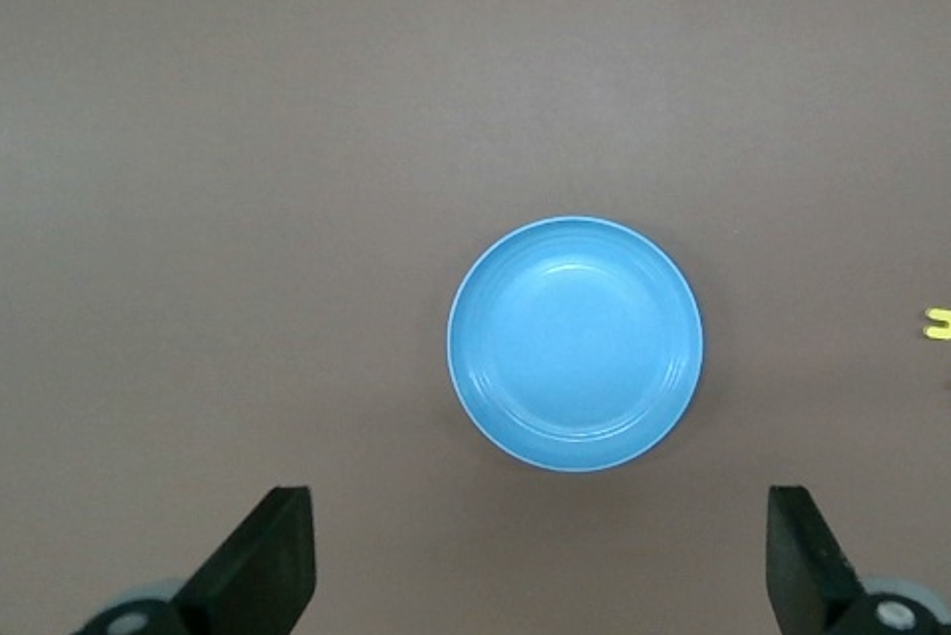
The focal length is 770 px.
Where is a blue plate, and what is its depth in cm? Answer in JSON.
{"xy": [573, 327], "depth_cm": 61.1}
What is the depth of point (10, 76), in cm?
63.1
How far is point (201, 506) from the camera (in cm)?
62.5
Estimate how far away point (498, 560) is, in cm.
61.8
